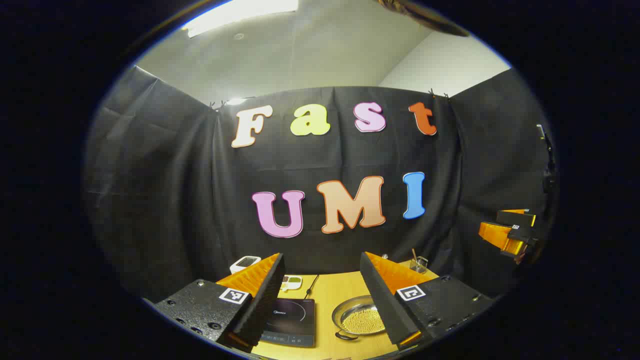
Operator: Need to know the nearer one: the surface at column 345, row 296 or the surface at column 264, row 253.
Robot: The surface at column 345, row 296 and the surface at column 264, row 253 differ in depth, and the closer of them is the surface at column 345, row 296.
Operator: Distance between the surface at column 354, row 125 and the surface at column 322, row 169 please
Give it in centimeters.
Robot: The 3D distance between the surface at column 354, row 125 and the surface at column 322, row 169 comes to 32.7cm.
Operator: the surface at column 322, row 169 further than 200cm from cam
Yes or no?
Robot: no
